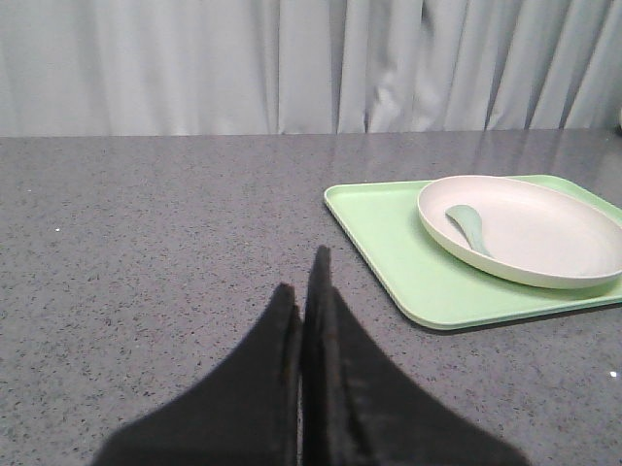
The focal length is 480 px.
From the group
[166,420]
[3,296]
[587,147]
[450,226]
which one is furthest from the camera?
[587,147]

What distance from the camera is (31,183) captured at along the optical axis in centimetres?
57.3

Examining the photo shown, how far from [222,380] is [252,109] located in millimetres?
741

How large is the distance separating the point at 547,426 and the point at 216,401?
329mm

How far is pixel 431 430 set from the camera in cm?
6.3

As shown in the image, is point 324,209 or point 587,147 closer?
point 324,209

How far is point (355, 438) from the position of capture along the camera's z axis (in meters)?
0.063

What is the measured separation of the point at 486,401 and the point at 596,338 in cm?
13.9

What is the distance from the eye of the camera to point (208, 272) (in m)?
0.442

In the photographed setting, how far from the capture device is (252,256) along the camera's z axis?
1.545 feet

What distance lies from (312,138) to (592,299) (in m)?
0.496

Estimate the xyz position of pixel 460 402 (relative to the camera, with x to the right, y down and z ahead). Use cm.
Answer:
(10.3, 13.3, 33.3)

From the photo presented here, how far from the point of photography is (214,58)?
2.389ft

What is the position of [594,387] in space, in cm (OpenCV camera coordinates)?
(21.0, 13.1, 35.6)

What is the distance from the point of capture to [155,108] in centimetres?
74.0

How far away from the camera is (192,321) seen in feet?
1.252

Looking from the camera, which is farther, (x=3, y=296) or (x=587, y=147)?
(x=587, y=147)

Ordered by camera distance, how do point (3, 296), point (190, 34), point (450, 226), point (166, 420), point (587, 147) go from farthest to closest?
point (587, 147) > point (190, 34) > point (450, 226) > point (3, 296) > point (166, 420)

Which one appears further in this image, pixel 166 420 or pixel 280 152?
pixel 280 152

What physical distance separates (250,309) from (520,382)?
0.215 m

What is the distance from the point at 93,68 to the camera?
68.7 cm

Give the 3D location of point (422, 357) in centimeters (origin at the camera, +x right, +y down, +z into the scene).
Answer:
(8.5, 11.3, 36.8)

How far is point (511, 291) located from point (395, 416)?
1.402 feet
